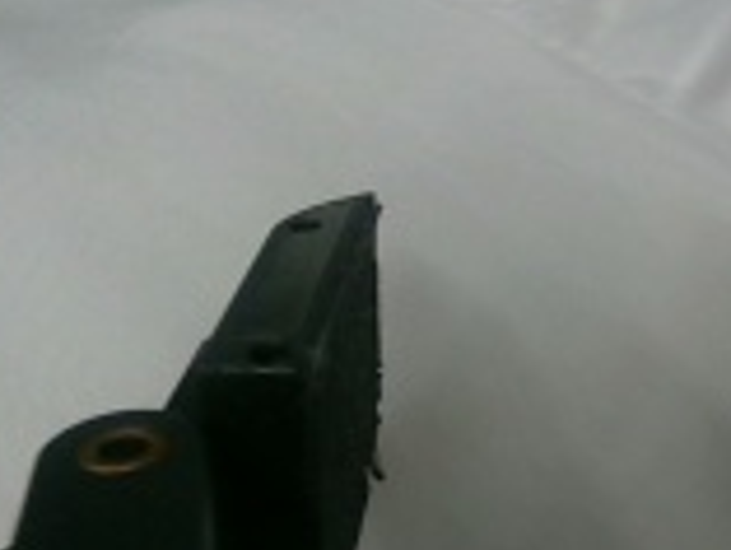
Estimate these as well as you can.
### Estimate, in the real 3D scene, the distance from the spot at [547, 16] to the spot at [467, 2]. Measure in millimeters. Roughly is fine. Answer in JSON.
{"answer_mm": 21}

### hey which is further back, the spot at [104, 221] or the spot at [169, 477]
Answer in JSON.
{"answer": "spot at [104, 221]"}

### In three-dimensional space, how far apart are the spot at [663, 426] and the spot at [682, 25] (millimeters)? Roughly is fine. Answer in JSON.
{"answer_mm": 99}

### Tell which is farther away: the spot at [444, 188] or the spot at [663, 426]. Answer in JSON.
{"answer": "spot at [444, 188]"}

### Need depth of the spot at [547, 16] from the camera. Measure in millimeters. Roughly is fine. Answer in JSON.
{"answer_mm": 235}

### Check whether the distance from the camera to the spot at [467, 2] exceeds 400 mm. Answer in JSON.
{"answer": false}

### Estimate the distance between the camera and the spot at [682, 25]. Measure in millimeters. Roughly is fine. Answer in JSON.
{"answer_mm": 223}

